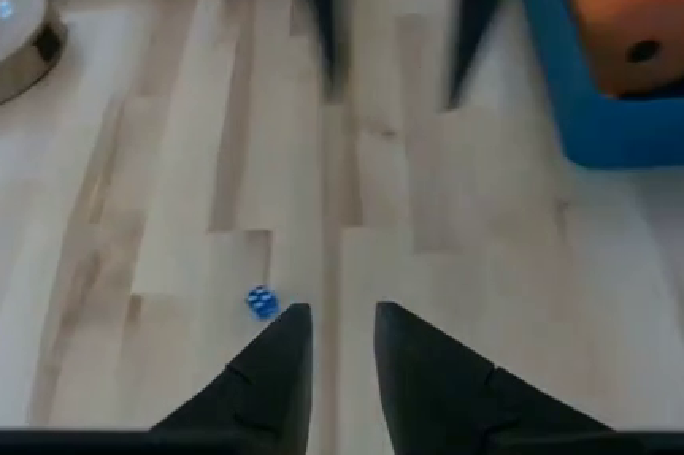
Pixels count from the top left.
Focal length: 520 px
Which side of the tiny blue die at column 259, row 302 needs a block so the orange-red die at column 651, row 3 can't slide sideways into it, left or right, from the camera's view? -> right
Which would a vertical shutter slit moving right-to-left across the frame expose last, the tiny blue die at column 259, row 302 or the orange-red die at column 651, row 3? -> the tiny blue die
